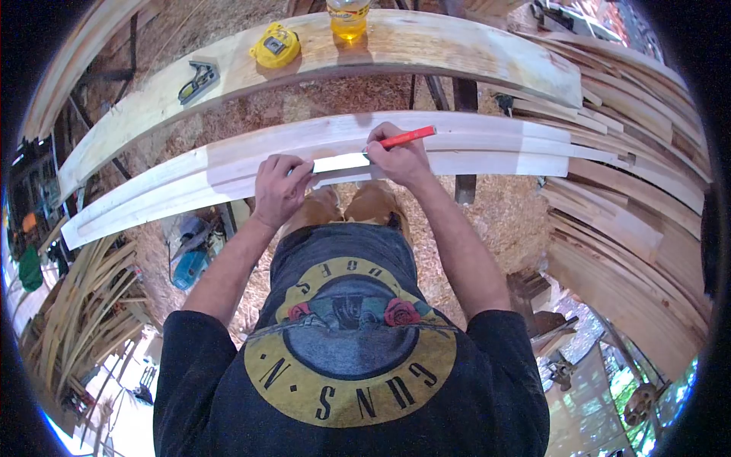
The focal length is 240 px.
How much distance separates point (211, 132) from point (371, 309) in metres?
1.351

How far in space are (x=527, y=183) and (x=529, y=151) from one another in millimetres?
1097

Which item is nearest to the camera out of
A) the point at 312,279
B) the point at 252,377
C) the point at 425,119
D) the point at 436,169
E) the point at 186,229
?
the point at 252,377

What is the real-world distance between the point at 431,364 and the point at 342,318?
110 millimetres

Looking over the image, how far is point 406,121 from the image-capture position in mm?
396

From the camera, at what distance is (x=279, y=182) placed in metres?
0.353

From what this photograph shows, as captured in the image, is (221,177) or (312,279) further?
(221,177)

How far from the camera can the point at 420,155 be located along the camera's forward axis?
13.42 inches

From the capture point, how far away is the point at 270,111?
40.53 inches

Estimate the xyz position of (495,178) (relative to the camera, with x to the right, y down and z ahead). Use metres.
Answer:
(0.836, -0.387, 1.247)

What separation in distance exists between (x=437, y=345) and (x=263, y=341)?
0.178 metres

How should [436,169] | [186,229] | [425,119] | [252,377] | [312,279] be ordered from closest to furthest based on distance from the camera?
[252,377], [312,279], [425,119], [436,169], [186,229]

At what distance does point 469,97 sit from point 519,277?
1.597 meters

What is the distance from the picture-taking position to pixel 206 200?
44.4 cm

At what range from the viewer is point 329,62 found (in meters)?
0.308

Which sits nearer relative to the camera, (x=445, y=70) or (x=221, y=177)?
(x=445, y=70)

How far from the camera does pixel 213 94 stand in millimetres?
309

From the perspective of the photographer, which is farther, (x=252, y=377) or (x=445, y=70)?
(x=445, y=70)

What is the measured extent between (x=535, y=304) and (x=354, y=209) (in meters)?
1.660

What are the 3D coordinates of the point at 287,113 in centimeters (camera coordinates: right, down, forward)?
(-37.9, -65.7, 103.8)

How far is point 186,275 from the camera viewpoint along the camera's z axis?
1.745 ft

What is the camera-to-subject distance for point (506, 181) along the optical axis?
125.4 centimetres

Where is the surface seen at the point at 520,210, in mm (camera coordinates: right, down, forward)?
(1090, -210, 1321)
